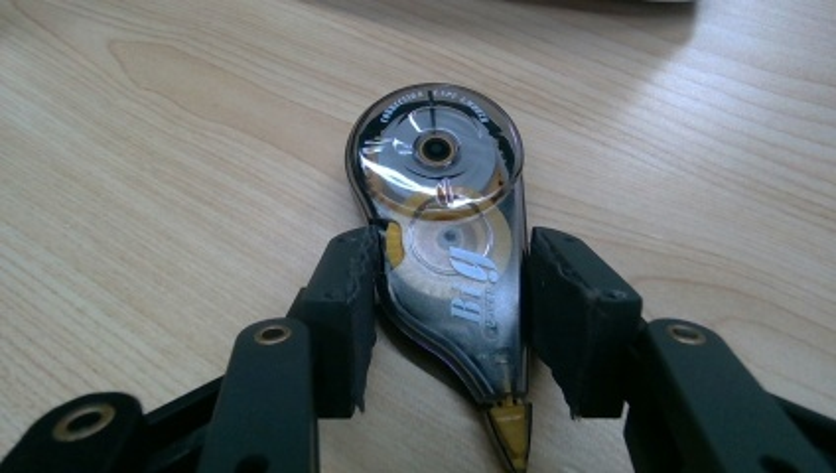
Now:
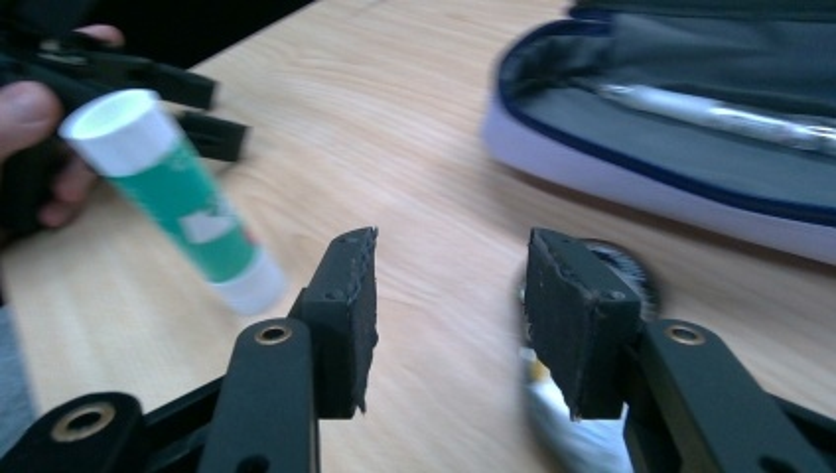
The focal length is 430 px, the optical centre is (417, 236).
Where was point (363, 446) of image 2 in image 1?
[98, 153]
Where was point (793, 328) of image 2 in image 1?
[488, 29]
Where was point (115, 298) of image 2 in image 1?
out of view
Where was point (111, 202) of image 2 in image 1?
out of view
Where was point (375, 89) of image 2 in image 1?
out of view
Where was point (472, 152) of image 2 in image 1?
out of view
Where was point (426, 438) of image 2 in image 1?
[166, 137]
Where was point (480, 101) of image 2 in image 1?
out of view
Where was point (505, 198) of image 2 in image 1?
out of view
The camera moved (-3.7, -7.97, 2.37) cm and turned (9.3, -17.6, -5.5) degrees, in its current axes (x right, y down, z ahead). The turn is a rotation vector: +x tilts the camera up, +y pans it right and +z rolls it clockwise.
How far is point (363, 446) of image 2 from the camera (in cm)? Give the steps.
In image 1: (98, 153)
Lens distortion: small
With the camera's turn undone = (98, 153) rotated by (-9.3, 17.6, 5.5) degrees = (278, 212)
Disparity in y = 212 - 446 = -234 px
Pixels from centre = 212 - 236 = -24 px
Depth = (focal length * move down - pixels from centre * move ahead) / disparity = (430 * (-7.97) - (-24) * 2.37) / (-234) = (-3427.1 - (-56.88)) / (-234) = -3370.22 / (-234) = 14.4 cm
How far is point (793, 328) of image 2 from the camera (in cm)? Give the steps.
In image 1: (488, 29)
Lens distortion: small
With the camera's turn undone = (488, 29) rotated by (-9.3, 17.6, 5.5) degrees = (644, 107)
Disparity in y = 107 - 328 = -221 px
Pixels from centre = 107 - 236 = -129 px
Depth = (focal length * move down - pixels from centre * move ahead) / disparity = (430 * (-7.97) - (-129) * 2.37) / (-221) = (-3427.1 - (-305.73)) / (-221) = -3121.37 / (-221) = 14.1 cm
